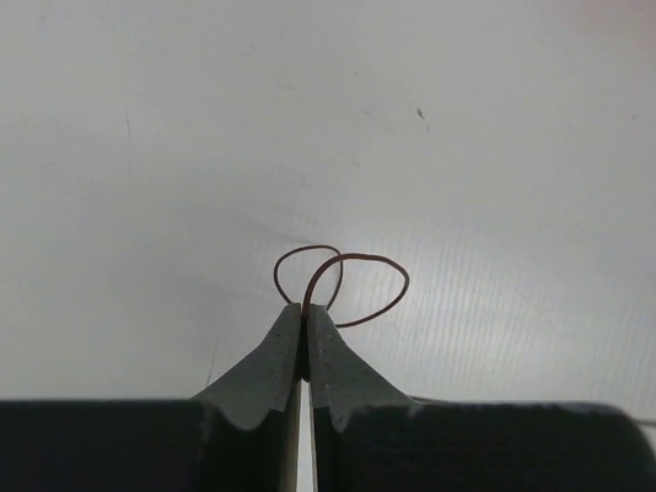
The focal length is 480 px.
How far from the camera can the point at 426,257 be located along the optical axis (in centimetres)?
30.8

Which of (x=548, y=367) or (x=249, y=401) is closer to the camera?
(x=249, y=401)

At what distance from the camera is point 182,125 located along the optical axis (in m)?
0.306

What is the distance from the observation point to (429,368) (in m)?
0.306

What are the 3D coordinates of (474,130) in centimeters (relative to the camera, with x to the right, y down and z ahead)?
(9.1, -7.3, 31.3)

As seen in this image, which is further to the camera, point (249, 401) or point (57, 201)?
point (57, 201)

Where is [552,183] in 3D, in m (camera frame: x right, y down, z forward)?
(0.140, -0.039, 0.313)

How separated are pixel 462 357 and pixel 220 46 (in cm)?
25.2

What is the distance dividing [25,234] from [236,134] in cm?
15.1

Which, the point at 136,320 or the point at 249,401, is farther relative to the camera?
the point at 136,320

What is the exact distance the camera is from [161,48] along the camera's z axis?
1.011ft

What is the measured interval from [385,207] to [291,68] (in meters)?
0.107

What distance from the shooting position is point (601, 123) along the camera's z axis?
1.036 feet

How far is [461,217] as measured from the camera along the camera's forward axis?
1.017 feet

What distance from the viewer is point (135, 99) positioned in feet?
1.004

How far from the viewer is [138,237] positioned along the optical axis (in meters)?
0.302

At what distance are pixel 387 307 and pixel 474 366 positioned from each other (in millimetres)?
67

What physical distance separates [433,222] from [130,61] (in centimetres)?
21.9

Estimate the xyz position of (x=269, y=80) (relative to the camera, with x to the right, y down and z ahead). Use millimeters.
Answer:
(-39, -106, 310)

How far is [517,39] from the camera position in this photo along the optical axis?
316 millimetres

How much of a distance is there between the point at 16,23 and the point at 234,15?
0.143 m
